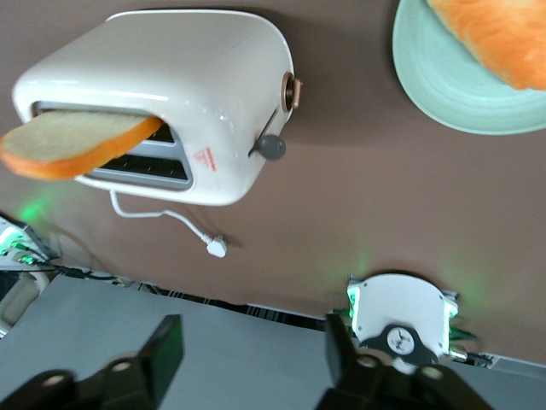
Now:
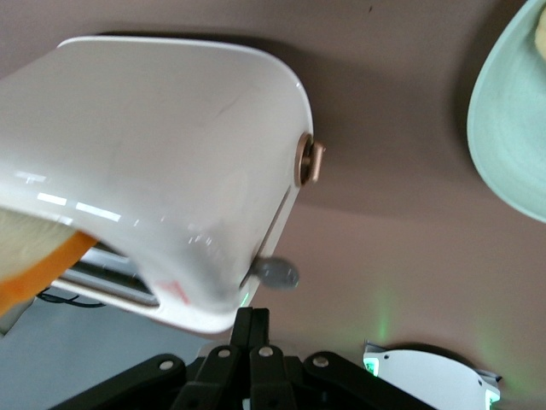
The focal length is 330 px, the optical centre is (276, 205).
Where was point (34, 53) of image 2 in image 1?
[82, 29]
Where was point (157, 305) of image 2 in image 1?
[190, 186]
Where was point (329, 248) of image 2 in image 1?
[313, 181]
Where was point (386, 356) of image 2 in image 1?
[365, 284]
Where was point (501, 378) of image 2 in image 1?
[459, 295]
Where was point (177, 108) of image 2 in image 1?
[204, 45]
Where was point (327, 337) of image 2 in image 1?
[317, 277]
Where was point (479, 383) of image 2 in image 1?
[440, 297]
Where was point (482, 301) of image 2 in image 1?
[433, 216]
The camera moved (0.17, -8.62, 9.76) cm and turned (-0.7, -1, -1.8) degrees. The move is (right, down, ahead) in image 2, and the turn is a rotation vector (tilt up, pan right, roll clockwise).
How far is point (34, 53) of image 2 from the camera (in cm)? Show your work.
Match in image 1: (82, 29)
Lens distortion: small
Without the rotation = (82, 29) rotated by (0.7, 1, 1.8) degrees = (94, 20)
Parallax in x = 94 - 34 = 60 px
Pixels from centre = 94 - 276 = -182 px
Depth = (focal length × move right - pixels from centre × move ahead) / parallax = (330 × 0.17 - (-182) × 9.76) / 60 = (56.1 - (-1776.32)) / 60 = 1832.42 / 60 = 30.5 cm
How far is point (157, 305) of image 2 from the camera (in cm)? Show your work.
Match in image 1: (190, 186)
Lens distortion: small
Without the rotation = (190, 186) rotated by (0.7, 1, 1.8) degrees = (197, 179)
Parallax in y = 179 - 305 = -126 px
Pixels from centre = 179 - 205 = -26 px
Depth = (focal length × move down - pixels from centre × move ahead) / parallax = (330 × (-8.62) - (-26) × 9.76) / (-126) = (-2844.6 - (-253.76)) / (-126) = -2590.84 / (-126) = 20.6 cm
